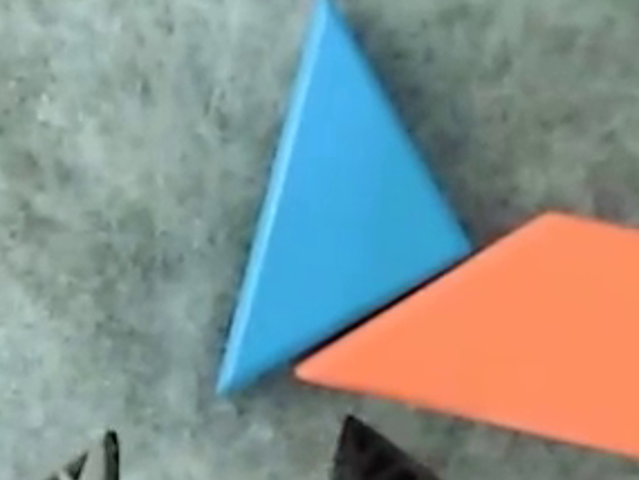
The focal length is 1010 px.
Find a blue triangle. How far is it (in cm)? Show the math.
Pixel: (355, 229)
Endpoints: (267, 193), (469, 245)
Span in the image = √((469 − 267)² + (245 − 193)²) = 209 px
True span ≈ 2.3 cm
Depth = focal length × true span ÷ span in the image = 1010 × 2.3 ÷ 209 = 11.1 cm
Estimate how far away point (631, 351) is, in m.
0.113
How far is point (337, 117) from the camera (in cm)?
11.2
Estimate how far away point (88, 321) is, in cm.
12.7
